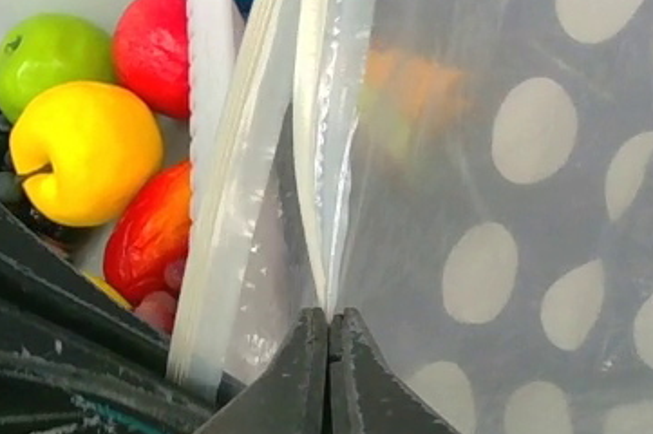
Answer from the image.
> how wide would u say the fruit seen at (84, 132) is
around 0.072m
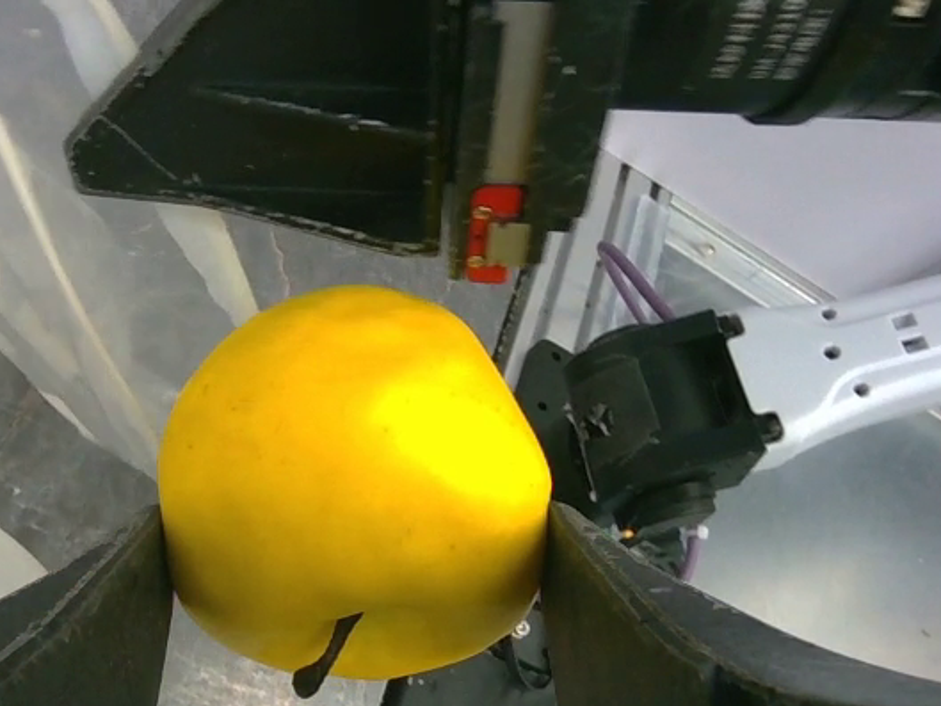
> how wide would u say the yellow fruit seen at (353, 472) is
around 0.066m
